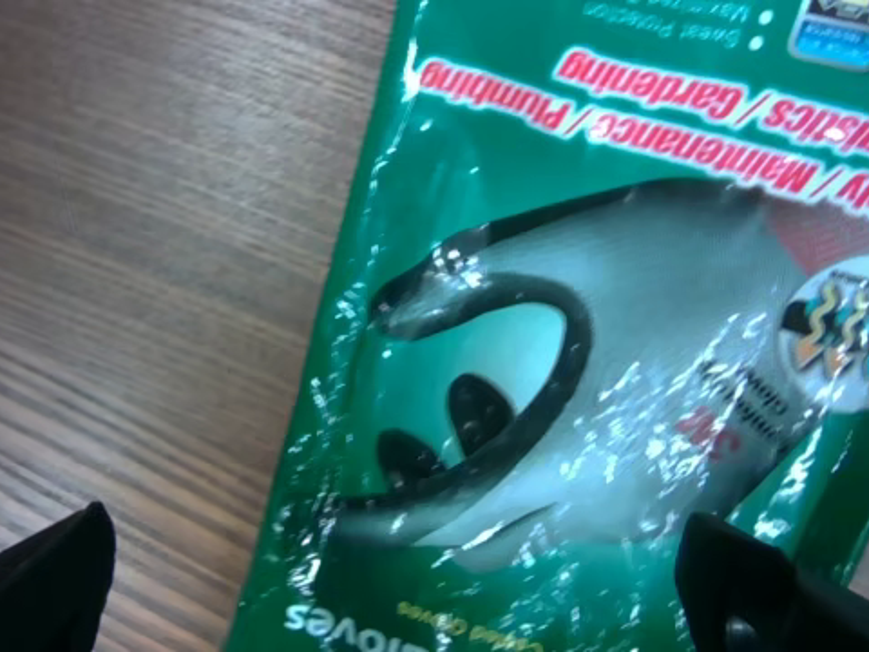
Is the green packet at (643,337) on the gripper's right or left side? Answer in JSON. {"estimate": "right"}
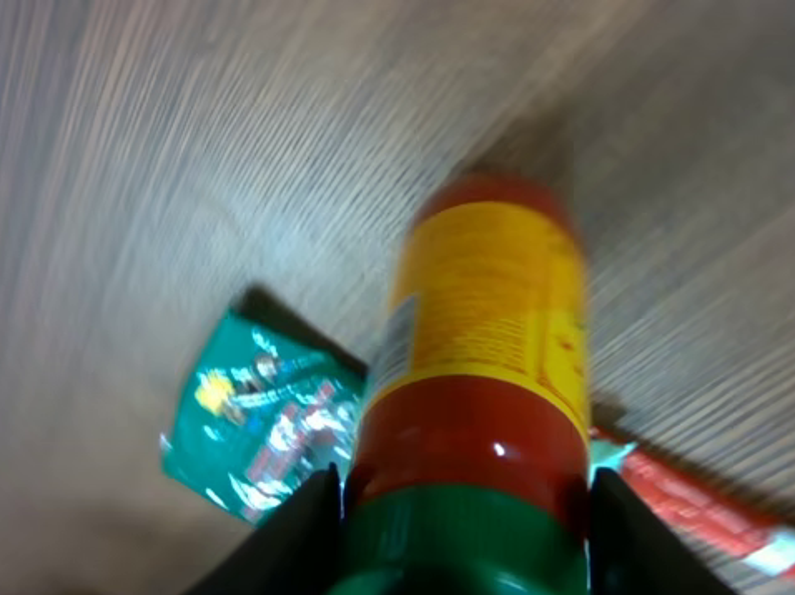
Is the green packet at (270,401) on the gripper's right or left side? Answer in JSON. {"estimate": "left"}
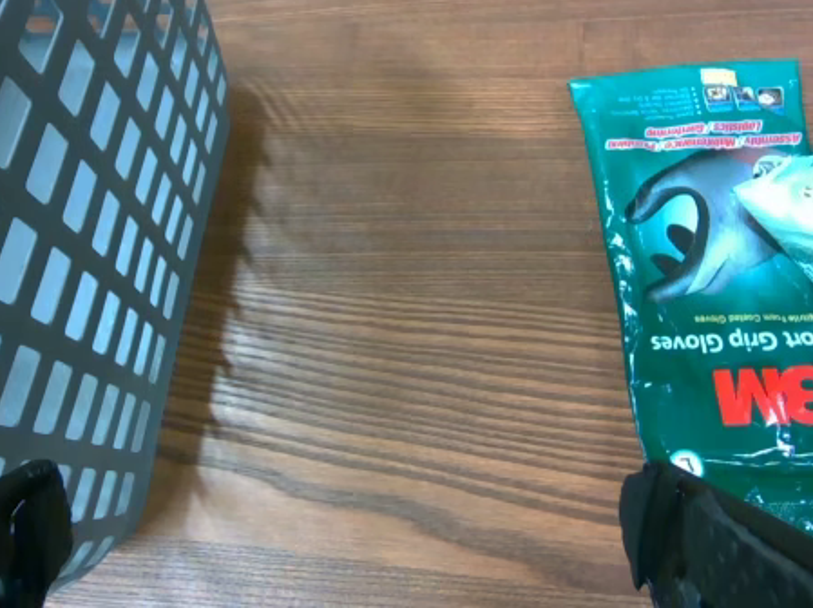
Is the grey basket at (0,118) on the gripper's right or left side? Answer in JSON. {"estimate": "left"}
